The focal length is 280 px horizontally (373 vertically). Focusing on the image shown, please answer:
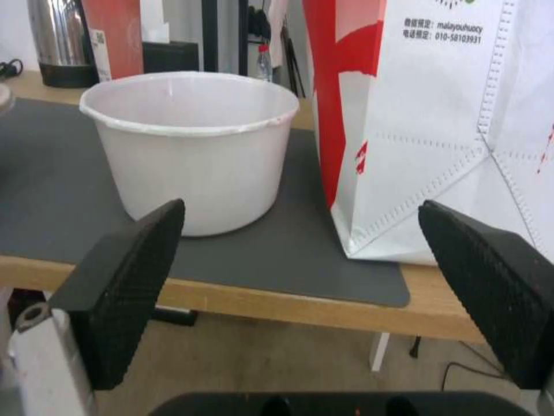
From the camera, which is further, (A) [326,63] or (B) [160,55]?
(B) [160,55]

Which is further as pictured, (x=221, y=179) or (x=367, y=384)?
(x=367, y=384)

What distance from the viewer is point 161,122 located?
1.343ft

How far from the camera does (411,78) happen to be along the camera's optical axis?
26.1 cm

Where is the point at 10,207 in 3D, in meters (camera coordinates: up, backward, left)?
(0.001, -0.338, 0.327)

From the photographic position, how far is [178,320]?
122.7cm

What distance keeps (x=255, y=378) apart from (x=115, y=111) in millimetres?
948

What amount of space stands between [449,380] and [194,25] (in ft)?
4.797

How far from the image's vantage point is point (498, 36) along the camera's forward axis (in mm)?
244

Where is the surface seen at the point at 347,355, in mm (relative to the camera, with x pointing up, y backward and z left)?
(-477, -1205, -299)

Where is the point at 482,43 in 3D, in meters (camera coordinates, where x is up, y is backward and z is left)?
(0.111, -0.247, -0.183)

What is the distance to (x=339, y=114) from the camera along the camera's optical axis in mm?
297

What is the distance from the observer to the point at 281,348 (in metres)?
1.192

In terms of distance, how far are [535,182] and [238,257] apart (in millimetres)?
308

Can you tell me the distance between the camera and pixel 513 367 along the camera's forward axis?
0.264 ft

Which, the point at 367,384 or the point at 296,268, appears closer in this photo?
the point at 296,268

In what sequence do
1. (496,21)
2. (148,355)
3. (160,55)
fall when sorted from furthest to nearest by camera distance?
(148,355) > (160,55) > (496,21)

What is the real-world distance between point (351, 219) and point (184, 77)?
308 millimetres

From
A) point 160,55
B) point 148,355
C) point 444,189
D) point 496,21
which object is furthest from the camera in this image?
point 148,355

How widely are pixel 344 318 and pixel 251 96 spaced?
302 millimetres

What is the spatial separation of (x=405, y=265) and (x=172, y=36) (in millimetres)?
831

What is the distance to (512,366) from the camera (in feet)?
0.267

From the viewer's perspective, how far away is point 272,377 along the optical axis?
1.091 metres
